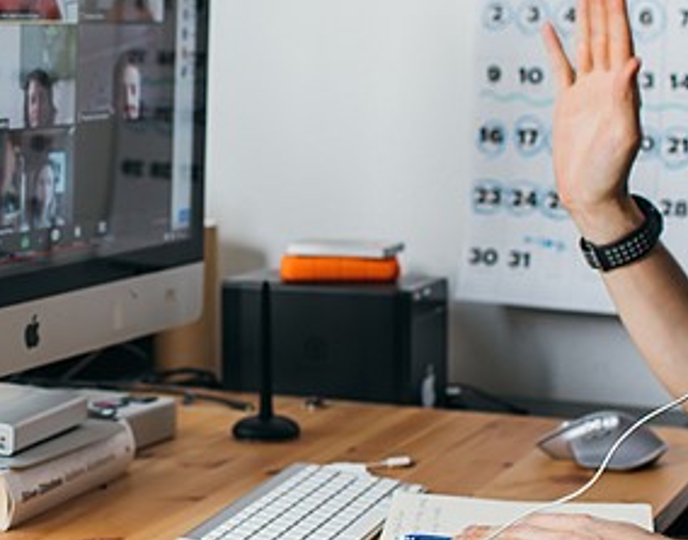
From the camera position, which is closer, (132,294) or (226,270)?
(132,294)

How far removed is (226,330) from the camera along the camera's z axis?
7.64ft

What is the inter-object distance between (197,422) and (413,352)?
31 cm

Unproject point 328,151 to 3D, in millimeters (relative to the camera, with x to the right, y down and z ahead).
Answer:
(-22, -167, 2558)

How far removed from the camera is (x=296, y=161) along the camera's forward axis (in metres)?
2.58

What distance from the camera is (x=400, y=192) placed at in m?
2.52

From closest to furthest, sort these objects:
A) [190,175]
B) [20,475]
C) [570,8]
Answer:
1. [20,475]
2. [190,175]
3. [570,8]

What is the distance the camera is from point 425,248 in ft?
8.27

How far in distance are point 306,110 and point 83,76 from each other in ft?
2.60

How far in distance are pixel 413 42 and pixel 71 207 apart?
2.67ft

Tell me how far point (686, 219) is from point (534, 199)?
0.20 m

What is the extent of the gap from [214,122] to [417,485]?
0.96m

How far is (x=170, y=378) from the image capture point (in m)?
2.39

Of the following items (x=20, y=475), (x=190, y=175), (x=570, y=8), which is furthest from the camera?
(x=570, y=8)

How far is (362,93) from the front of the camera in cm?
253

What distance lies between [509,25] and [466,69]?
0.10m

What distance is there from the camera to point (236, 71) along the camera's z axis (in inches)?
102

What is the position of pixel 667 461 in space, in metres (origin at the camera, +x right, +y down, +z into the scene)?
(0.34, 0.20, 1.92)

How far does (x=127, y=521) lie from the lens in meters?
1.69

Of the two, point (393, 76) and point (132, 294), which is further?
point (393, 76)

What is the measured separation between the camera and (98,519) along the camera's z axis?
1695 mm

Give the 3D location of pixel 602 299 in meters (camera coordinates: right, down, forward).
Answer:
(0.33, 0.04, 2.38)

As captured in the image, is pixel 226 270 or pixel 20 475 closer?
pixel 20 475
